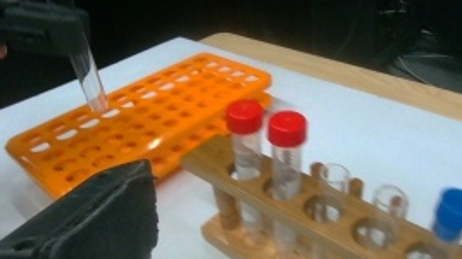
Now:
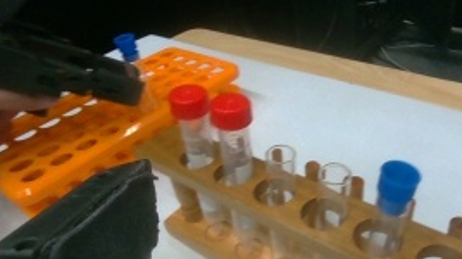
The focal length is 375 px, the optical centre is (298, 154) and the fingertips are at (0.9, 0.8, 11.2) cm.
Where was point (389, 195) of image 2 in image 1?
[446, 222]
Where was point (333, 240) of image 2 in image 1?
out of view
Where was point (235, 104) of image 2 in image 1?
[292, 122]
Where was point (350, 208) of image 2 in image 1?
[401, 229]
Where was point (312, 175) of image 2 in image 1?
[355, 192]
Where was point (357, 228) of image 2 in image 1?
[407, 250]
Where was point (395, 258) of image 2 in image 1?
out of view
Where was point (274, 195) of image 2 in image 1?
[321, 211]
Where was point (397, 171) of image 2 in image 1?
[457, 199]
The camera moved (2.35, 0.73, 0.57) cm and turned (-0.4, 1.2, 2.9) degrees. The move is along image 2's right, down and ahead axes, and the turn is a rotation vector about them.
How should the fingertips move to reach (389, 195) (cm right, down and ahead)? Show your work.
Same point in image 1: (446, 222)
Lens distortion: small
Corrected for the turn = (446, 222) rotated by (0.4, -1.2, -2.9) degrees = (440, 211)
Disparity in x = 440 - 389 = 51 px
Pixels from centre = 440 - 298 = 142 px
Depth = (focal length · move right - pixels from centre · move ahead) / disparity = (375 · 2.35 - 142 · 0.57) / 51 = (881.25 - 80.94) / 51 = 800.31 / 51 = 15.7 cm
Right of the camera = (x - centre x) · depth / focal length = (389 - 298) · 15.7 / 375 = 3.8 cm
Down from the camera = (y - centre y) · depth / focal length = (195 - 154) · 15.7 / 375 = 1.7 cm
From the fingertips = (right, down, depth) - fingertips = (3.8, 1.7, 15.7) - (0.9, 0.8, 11.2) = (2.9, 0.9, 4.5) cm
Would the fingertips close on that exact spot? no
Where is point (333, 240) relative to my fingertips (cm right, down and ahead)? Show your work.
Same point in image 1: out of view, so can't triangulate
Estimated depth ≈ 17.1 cm
Right of the camera = (x - centre x) · depth / focal length = (333 - 298) · 17.1 / 375 = 1.6 cm
Down from the camera = (y - centre y) · depth / focal length = (240 - 154) · 17.1 / 375 = 3.9 cm
From the fingertips = (right, down, depth) - fingertips = (1.6, 3.9, 17.1) - (0.9, 0.8, 11.2) = (0.7, 3.1, 5.9) cm
Would the fingertips close on that exact spot? no
